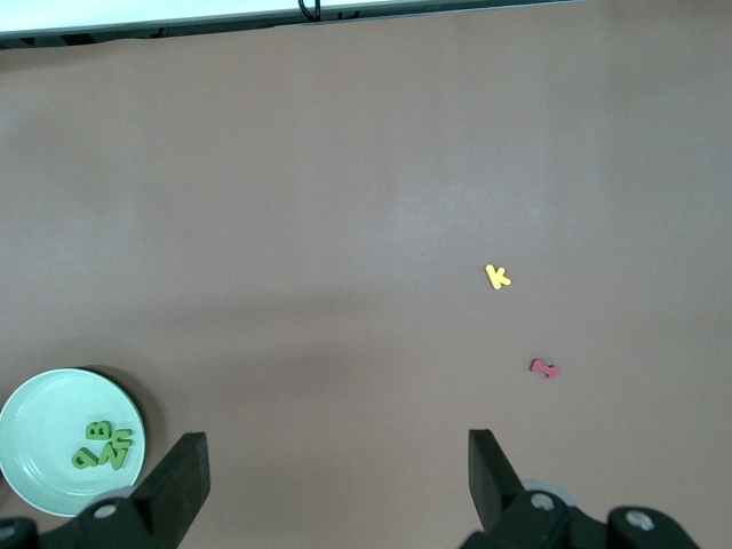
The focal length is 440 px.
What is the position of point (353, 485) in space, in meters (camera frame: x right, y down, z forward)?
(-0.019, 0.284, 0.598)

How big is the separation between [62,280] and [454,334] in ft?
1.754

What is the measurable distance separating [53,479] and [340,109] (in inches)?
24.98

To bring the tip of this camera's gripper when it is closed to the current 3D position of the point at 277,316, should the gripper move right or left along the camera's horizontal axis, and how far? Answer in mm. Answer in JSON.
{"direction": "left", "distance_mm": 110}

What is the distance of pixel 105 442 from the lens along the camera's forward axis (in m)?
0.594

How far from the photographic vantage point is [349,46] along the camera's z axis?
0.570 meters

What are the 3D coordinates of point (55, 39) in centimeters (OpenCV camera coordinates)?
(-42.4, -32.2, 59.5)

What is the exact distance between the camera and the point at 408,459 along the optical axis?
594 millimetres

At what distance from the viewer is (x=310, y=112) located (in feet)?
1.889

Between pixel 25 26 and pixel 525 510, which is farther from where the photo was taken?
pixel 25 26

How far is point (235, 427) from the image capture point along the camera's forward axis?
1.965 ft

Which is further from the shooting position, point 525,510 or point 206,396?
point 206,396

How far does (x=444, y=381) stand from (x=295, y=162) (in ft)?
1.142

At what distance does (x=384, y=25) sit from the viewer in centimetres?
56.7

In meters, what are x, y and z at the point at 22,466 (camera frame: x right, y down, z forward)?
(-0.468, 0.257, 0.594)

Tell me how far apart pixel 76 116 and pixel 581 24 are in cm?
67.2

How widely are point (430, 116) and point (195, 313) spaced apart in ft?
1.333

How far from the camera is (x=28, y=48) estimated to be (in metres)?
0.580

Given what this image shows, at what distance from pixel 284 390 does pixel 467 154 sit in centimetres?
39.4

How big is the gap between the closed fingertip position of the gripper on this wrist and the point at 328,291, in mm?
426

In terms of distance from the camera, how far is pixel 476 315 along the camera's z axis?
58.1 centimetres

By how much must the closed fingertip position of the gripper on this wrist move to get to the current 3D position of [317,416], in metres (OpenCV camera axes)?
(-0.058, 0.129, 0.431)

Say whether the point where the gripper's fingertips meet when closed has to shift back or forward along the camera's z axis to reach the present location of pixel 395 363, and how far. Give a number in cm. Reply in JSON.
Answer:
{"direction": "forward", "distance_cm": 42.4}

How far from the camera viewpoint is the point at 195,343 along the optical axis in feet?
1.952

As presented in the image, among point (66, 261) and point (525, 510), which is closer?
point (525, 510)
